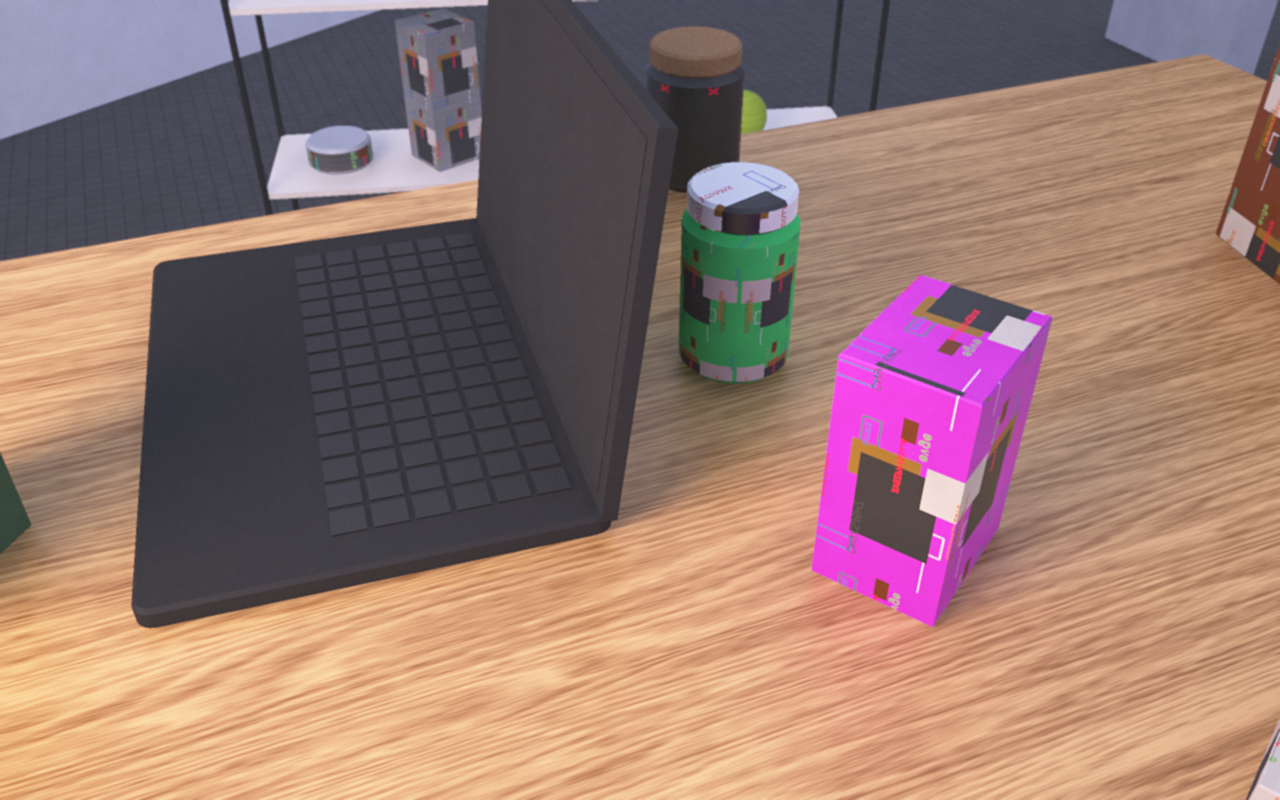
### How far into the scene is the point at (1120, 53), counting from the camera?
3.234 m

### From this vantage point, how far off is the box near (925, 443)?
0.439 m

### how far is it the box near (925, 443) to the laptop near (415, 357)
0.302 m

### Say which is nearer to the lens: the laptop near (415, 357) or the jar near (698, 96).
The laptop

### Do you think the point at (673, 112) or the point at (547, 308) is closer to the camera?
The point at (547, 308)

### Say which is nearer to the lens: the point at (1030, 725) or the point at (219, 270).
The point at (1030, 725)

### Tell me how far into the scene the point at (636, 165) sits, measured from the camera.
0.442 m

